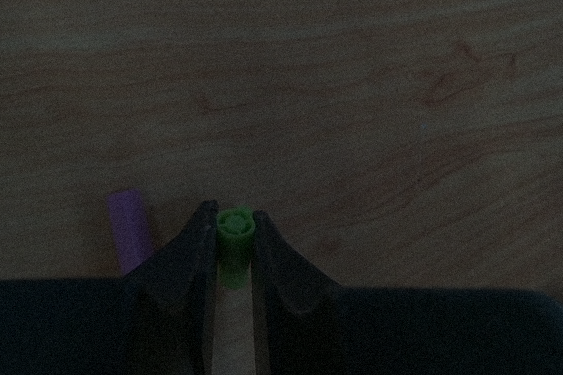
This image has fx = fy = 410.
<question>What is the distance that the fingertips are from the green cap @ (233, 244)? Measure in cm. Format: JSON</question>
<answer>{"result_cm": 2.6}</answer>
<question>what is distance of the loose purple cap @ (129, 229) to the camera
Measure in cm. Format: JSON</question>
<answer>{"result_cm": 14.1}</answer>
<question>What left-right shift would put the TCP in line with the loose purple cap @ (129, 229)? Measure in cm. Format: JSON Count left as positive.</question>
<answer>{"left_cm": 3.7}</answer>
